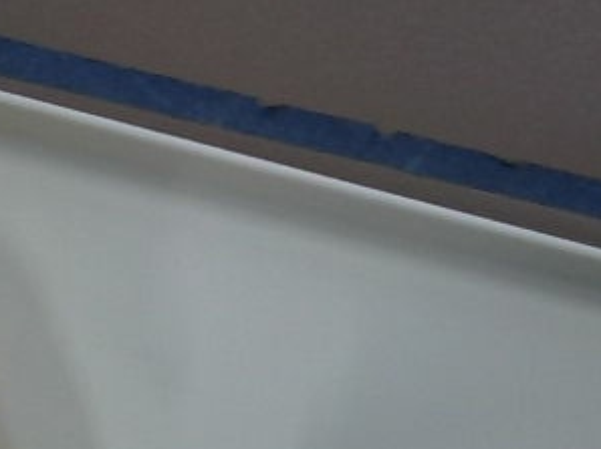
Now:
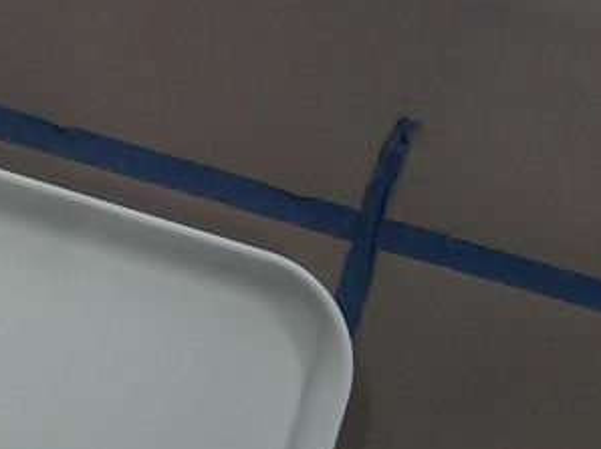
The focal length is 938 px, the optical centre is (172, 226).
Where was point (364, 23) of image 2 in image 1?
out of view
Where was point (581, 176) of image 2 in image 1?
out of view
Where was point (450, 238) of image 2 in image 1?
out of view
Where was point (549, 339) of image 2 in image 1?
out of view
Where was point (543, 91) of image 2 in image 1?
out of view
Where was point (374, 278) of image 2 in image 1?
out of view
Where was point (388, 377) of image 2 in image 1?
out of view
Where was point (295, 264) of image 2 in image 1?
out of view
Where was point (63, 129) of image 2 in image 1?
[511, 165]
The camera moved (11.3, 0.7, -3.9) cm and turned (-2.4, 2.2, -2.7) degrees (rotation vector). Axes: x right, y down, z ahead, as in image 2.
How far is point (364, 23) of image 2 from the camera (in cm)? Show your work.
Match in image 1: out of view, so can't triangulate
Depth by eye ~ 29.6 cm
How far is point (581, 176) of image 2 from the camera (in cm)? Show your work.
Match in image 1: out of view, so can't triangulate
Depth by eye ~ 30.0 cm
